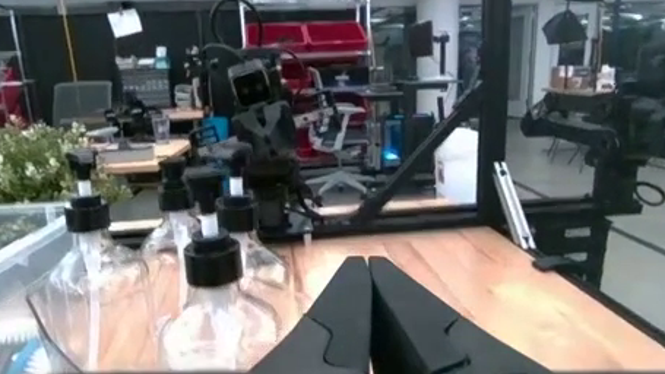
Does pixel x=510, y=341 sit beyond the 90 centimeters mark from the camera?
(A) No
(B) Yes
(A)
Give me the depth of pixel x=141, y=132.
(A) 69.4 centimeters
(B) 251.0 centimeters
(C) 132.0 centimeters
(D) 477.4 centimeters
(B)
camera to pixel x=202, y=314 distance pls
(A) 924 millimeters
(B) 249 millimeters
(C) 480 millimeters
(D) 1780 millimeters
(B)
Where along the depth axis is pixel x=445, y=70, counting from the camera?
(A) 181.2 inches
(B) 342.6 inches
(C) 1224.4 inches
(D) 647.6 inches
(A)
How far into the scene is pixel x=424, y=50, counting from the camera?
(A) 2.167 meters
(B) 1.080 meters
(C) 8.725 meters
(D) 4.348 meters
(D)
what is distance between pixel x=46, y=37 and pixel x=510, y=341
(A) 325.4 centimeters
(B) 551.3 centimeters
(B)
